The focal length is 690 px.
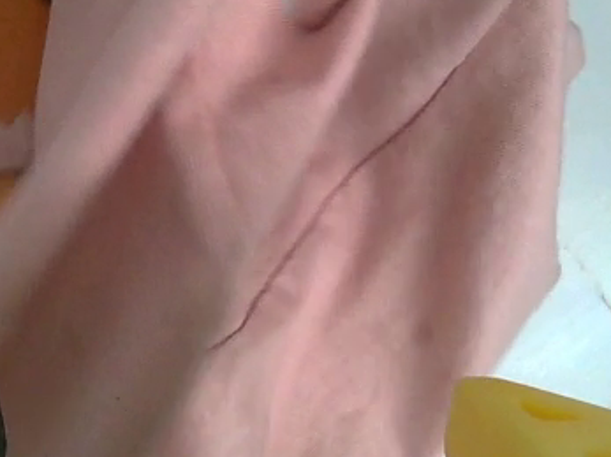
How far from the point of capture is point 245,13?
11.7 centimetres

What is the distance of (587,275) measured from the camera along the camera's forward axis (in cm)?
27.8

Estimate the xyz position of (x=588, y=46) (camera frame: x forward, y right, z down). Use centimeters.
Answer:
(30.1, 11.8, -7.7)

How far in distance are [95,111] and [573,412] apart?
3.05 inches

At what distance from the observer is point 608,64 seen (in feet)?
1.00

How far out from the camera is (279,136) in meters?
0.12

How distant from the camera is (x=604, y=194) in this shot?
11.39 inches

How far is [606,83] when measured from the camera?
0.990 ft

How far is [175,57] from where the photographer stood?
106 millimetres

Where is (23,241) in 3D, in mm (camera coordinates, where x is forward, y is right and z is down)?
(114, -48, 2)

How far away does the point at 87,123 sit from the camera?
0.11 metres

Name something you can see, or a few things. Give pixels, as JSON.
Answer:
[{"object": "shirt", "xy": [316, 227]}]
